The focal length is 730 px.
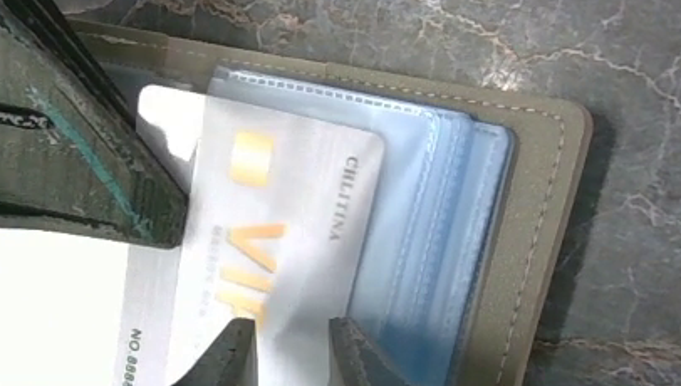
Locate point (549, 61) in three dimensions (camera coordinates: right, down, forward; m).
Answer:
(0.039, -0.024, 0.140)

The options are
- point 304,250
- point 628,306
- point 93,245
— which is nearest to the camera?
point 628,306

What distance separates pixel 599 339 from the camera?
134 millimetres

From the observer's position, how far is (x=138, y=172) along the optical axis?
0.502ft

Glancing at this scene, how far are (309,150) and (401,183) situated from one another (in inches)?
0.85

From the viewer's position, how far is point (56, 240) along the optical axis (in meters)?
0.179

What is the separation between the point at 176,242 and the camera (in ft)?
0.537

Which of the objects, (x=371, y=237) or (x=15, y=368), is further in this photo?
(x=15, y=368)

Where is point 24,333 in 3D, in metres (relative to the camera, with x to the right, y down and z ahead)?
(-0.082, 0.036, 0.181)

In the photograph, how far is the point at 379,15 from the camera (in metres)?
0.157

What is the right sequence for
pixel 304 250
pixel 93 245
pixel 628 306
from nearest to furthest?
pixel 628 306
pixel 304 250
pixel 93 245

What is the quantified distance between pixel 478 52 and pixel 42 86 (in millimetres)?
88

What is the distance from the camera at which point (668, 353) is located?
0.129 metres

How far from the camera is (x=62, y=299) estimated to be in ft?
0.584

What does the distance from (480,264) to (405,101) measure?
1.42 inches

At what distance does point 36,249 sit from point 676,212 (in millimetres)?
146

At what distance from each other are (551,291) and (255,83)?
7.9cm

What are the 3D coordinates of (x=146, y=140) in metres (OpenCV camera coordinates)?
(-0.046, -0.012, 0.172)

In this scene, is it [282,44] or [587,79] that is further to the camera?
[282,44]

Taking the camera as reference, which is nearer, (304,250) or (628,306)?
(628,306)

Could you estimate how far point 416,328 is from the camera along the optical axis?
14.3cm

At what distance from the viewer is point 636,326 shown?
0.131m
